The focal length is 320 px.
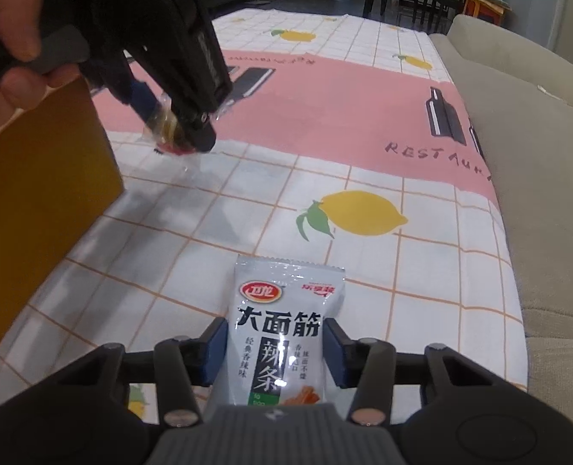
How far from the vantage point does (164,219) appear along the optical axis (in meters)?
0.23

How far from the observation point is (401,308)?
0.603 ft

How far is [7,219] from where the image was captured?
145 millimetres

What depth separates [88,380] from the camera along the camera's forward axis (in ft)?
0.22

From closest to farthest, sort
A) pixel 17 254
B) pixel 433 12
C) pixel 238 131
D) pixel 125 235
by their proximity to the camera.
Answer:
pixel 17 254
pixel 125 235
pixel 238 131
pixel 433 12

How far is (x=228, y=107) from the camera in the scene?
0.34 metres

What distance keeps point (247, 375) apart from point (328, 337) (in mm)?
37

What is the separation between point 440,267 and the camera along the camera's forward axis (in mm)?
202

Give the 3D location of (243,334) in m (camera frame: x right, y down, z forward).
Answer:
(-0.019, 0.044, 0.134)

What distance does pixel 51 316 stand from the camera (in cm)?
17.2

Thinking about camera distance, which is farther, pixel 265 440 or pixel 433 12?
pixel 433 12

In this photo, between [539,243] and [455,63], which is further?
[455,63]

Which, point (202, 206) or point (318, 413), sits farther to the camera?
point (202, 206)

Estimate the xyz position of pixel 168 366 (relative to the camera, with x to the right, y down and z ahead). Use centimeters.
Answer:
(-3.1, 3.5, 7.4)

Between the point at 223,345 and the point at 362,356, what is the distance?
0.06m

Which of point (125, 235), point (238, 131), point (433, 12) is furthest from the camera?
point (433, 12)

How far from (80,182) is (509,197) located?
382mm

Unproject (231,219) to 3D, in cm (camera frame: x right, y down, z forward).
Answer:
(-4.0, -1.0, 23.0)

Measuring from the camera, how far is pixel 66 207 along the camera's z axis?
0.19 m

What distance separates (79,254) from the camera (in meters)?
0.21

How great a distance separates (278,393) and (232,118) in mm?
287

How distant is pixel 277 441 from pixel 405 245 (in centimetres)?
19.1

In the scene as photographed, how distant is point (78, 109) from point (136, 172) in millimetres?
99
